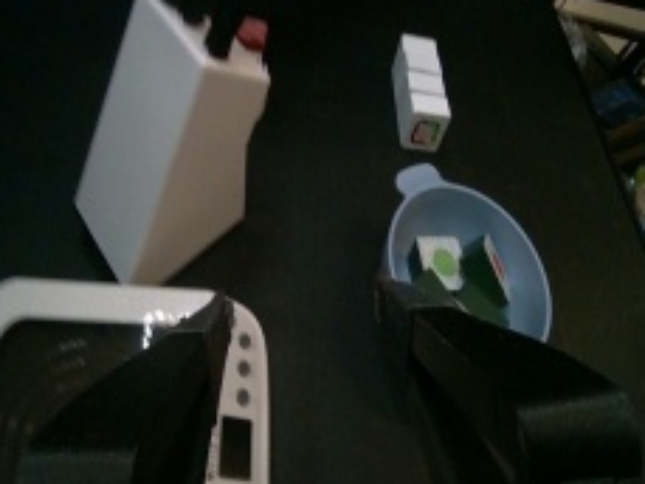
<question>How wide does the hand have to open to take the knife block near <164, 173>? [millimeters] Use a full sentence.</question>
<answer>A grasp on the knife block near <164, 173> requires a jaw opening of about 100 millimeters.</answer>
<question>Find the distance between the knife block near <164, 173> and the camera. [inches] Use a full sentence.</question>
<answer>The knife block near <164, 173> lies at roughly 10.6 inches from the camera.</answer>
